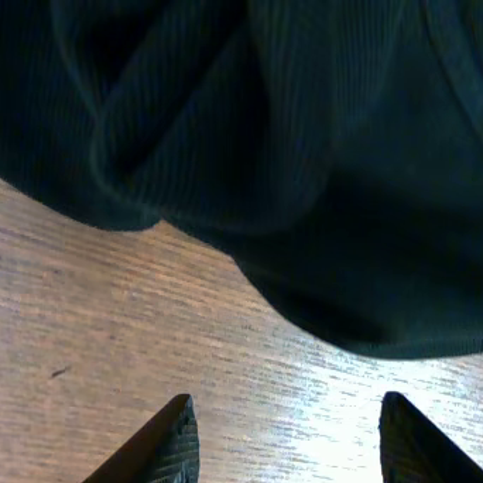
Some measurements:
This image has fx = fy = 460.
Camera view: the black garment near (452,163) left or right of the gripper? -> right
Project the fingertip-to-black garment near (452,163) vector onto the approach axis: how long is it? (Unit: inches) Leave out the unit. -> 2.0
